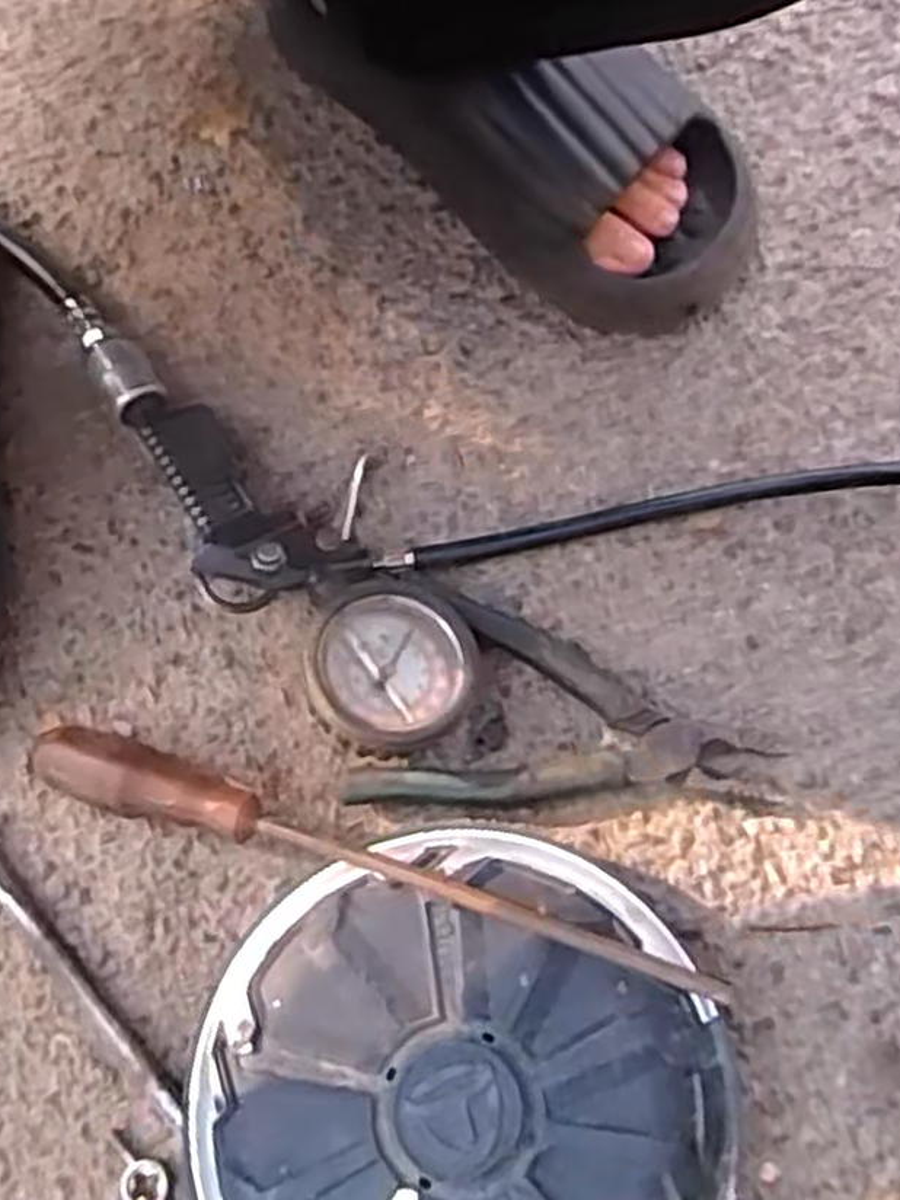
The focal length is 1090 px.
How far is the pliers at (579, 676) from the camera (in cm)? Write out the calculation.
Opposite edges: (342, 803), (779, 755)
Physical span across the line of sight ≈ 19.2 cm
Span in the image = √((779 - 342)² + (803 - 755)²) = 440 px
Distance from the camera = focal length × physical span / span in the image = 1090 × 19.2 / 440 = 47.6 cm
